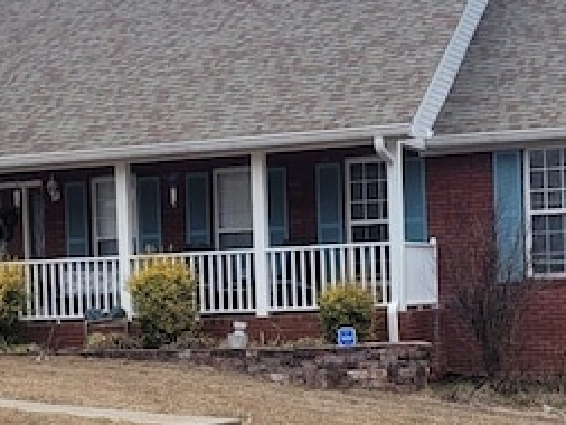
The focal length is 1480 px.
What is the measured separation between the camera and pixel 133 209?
66.8 feet

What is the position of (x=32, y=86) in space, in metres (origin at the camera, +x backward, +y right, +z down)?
(-21.60, -3.61, -1.82)

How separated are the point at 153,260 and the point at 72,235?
308cm

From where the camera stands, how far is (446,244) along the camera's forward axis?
18.9 metres

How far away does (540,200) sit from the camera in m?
18.6

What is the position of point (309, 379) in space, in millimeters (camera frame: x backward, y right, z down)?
(-16783, 305, 1892)

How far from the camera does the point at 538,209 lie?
18.5 metres

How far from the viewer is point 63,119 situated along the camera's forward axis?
2017cm

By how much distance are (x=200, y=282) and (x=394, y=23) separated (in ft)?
14.6

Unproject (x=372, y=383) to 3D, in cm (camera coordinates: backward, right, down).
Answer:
(-1695, 103, 197)

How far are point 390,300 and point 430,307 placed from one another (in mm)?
1198

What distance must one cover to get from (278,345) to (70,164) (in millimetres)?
4069

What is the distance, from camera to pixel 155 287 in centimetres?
1787

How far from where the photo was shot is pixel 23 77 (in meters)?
22.0

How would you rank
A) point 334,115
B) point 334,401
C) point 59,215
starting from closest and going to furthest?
point 334,401
point 334,115
point 59,215

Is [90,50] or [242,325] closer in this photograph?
[242,325]

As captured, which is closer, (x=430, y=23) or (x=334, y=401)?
(x=334, y=401)

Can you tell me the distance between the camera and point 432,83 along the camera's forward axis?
1832 cm

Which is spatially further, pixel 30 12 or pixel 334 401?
pixel 30 12

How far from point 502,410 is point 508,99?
4586 mm

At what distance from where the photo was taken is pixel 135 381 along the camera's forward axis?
15.3 m

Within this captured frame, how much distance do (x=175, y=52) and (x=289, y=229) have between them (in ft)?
10.5

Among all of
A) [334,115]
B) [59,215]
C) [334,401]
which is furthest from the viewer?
[59,215]
